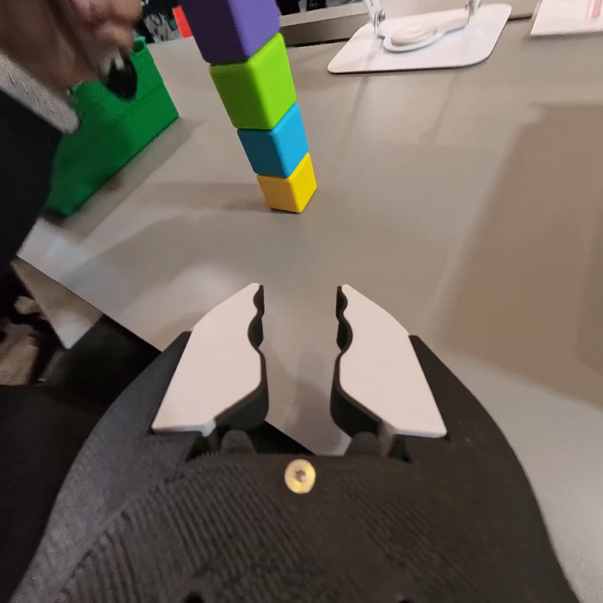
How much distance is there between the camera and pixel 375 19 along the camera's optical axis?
15.73 inches

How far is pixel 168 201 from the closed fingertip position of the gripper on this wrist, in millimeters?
295

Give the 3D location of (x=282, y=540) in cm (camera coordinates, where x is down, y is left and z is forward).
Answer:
(4.0, 0.3, 4.2)

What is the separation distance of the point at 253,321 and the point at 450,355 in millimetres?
138

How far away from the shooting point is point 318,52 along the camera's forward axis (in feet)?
1.483

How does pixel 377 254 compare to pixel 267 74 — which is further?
pixel 377 254

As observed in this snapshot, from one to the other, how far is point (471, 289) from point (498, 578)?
18.0cm

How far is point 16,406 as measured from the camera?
0.205 metres

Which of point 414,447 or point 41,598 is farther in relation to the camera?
point 414,447

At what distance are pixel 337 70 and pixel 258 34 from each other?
317 millimetres

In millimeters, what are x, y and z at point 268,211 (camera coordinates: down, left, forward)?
(-100, 37, 281)

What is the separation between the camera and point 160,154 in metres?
0.413

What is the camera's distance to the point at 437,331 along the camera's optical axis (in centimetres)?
17.6

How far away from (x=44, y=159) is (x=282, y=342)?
0.290m

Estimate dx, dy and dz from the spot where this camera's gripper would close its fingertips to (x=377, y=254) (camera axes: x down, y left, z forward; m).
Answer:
(-0.034, -0.066, 0.073)

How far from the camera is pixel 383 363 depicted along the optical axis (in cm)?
8.2

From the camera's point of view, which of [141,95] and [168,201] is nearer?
[168,201]

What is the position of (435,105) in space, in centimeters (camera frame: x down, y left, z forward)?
(-23.1, -15.8, 29.8)

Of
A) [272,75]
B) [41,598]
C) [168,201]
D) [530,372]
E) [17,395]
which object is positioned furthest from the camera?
[168,201]

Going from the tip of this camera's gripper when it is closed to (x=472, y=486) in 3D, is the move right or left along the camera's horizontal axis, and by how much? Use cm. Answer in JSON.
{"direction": "right", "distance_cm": 3.6}

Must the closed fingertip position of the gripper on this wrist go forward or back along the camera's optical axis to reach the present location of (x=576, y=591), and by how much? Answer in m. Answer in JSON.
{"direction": "back", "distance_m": 0.036}

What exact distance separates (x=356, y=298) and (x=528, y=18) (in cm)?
52.5

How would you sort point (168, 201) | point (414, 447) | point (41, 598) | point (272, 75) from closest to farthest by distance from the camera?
point (41, 598), point (414, 447), point (272, 75), point (168, 201)

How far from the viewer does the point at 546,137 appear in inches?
9.22

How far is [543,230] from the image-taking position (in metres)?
0.191

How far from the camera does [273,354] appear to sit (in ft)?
0.650

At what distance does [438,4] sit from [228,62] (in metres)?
0.512
